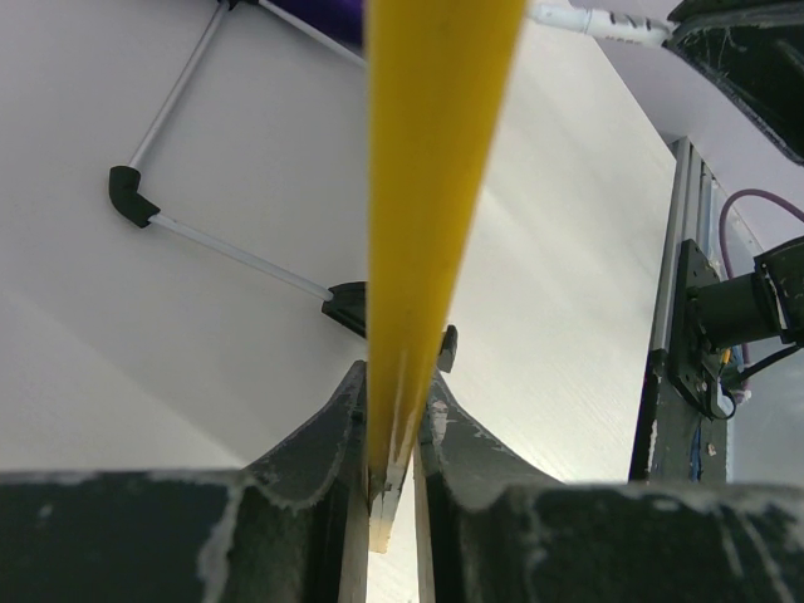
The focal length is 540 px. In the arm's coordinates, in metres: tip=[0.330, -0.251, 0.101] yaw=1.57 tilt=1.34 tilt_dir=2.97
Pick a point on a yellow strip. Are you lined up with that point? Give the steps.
Yellow strip: pixel (440, 43)
Going straight down, the gripper lands at: (252, 426)
Offset right in the picture ~ -0.065 m (measured in the arm's xy plane; from this camera angle, the point appears right of the landing spot)
Offset up in the picture ~ -0.009 m (measured in the arm's xy plane; from this camera angle, the point appears above the landing spot)
Picture right, in the arm's axes = (cos(yaw), sin(yaw)) = (cos(1.57), sin(1.57)) = (0.001, 1.000)
Picture up, in the arm's axes = (-sin(yaw), cos(yaw)) = (-1.000, 0.001)
Move = offset right * picture right + offset up * picture up = -0.065 * (0.001, 1.000) + (-0.009) * (-1.000, 0.001) = (0.009, -0.065) m
Target = tip + move = (0.330, -0.251) + (0.009, -0.065) = (0.339, -0.316) m
Distance to move = sqrt(0.009**2 + (-0.065)**2) = 0.066 m
Lined up (within 0.02 m)? 0.066 >= 0.02, so no
